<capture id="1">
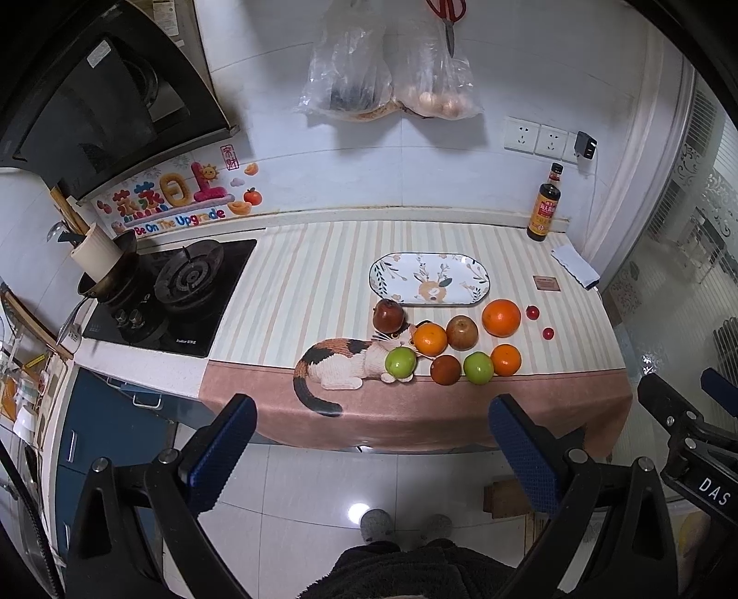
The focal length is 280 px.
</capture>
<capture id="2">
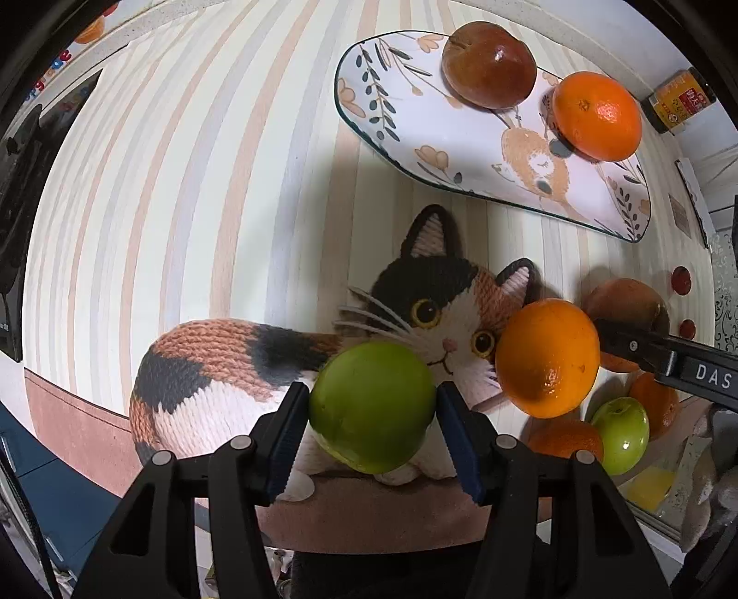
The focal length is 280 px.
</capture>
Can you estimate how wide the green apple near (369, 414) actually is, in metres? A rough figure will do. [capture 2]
roughly 0.05m
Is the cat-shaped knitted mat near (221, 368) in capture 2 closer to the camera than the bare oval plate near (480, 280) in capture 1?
yep
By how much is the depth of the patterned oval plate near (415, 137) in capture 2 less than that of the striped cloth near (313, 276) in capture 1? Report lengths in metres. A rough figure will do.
0.55m
